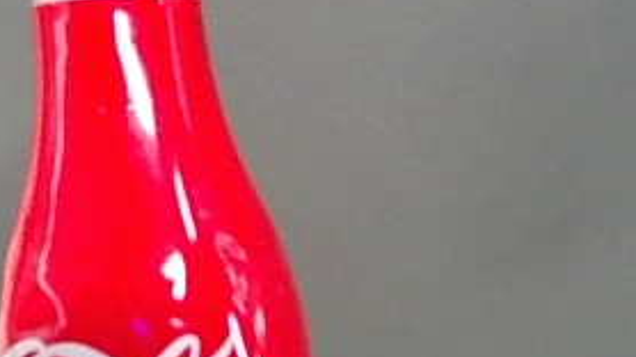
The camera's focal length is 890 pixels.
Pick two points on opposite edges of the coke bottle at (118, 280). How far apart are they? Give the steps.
Physical span ≈ 4.4 cm
Endpoints: (2, 289), (288, 267)
Span in the image = √((288 − 2)² + (289 − 267)²) = 287 px
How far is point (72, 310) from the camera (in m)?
0.127
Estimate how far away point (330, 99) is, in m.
0.425
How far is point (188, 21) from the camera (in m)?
0.137
